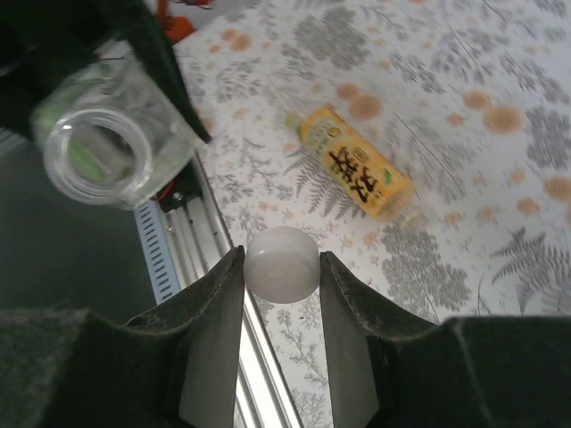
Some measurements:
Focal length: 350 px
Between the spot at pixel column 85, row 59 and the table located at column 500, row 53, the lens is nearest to the spot at pixel column 85, row 59.
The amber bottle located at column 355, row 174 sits 40cm from the camera.
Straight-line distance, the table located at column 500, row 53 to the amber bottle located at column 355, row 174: 27cm.
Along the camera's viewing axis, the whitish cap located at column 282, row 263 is 14cm out.
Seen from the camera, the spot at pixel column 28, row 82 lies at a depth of 19cm.
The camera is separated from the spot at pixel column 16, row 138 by 75cm.
